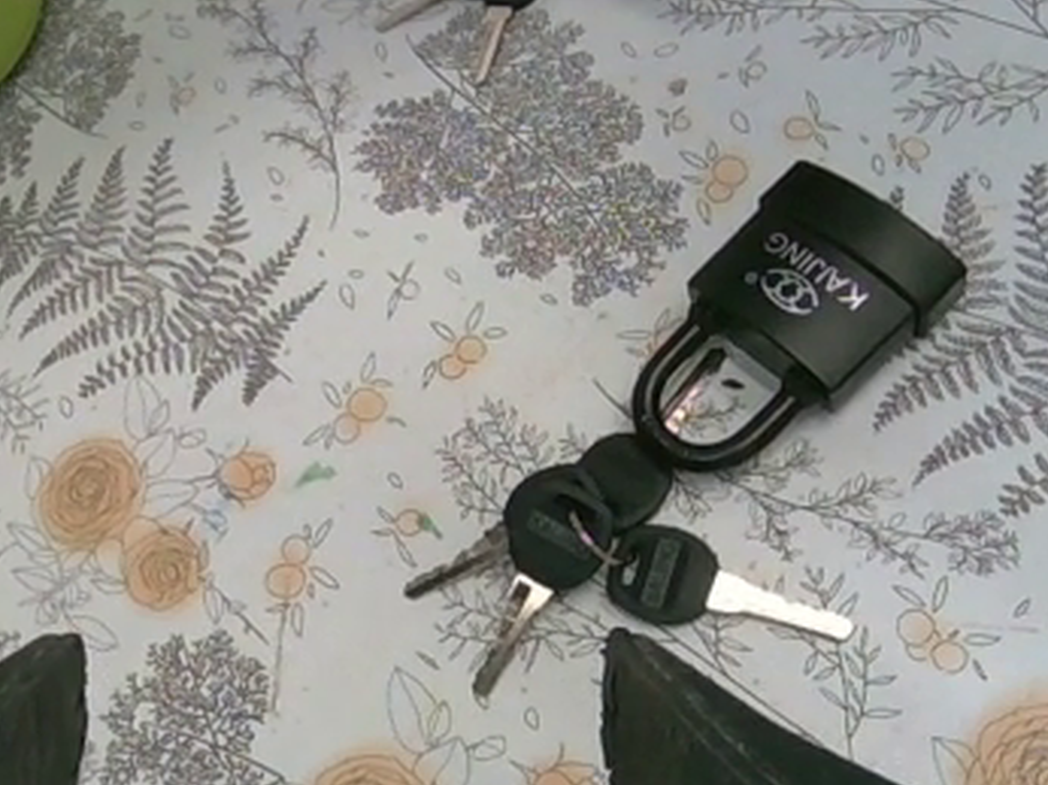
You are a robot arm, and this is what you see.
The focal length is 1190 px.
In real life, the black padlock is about nine centimetres long.
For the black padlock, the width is five centimetres.
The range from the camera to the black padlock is thirty-one centimetres.
